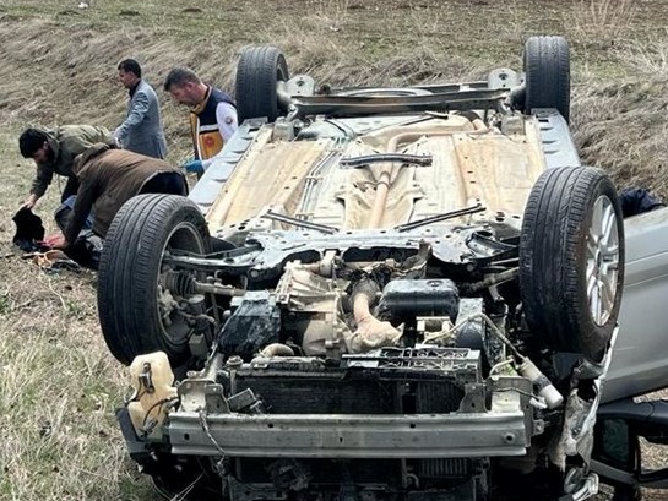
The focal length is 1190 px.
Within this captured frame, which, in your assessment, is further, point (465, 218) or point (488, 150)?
point (488, 150)

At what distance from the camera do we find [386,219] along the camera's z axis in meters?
5.45

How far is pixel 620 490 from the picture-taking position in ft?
16.5

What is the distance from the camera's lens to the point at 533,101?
719cm

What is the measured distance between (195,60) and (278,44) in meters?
1.43

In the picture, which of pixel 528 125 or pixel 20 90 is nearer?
pixel 528 125

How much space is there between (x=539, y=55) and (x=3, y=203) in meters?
5.91

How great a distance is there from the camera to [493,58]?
13889mm

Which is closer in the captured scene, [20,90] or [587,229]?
[587,229]

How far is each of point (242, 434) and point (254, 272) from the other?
952 millimetres

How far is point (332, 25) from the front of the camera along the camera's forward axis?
57.9ft

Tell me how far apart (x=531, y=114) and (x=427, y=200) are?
1.75 meters

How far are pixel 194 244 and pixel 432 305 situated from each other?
123cm

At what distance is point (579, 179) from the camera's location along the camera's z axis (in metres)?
4.45

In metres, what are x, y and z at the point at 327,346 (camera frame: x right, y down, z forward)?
(-0.02, 0.34, 4.19)

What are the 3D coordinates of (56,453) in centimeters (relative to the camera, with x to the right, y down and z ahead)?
(-116, 85, 497)

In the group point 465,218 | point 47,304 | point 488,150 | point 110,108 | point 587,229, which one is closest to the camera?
point 587,229

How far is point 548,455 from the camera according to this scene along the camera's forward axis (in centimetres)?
428

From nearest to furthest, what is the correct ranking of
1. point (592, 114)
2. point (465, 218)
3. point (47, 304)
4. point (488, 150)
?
point (465, 218) → point (488, 150) → point (47, 304) → point (592, 114)

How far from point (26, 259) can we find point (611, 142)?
17.1 feet

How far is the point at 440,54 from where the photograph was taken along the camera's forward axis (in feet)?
46.8

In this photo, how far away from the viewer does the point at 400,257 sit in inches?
192

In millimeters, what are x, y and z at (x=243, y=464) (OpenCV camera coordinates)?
(-330, 781, 4306)
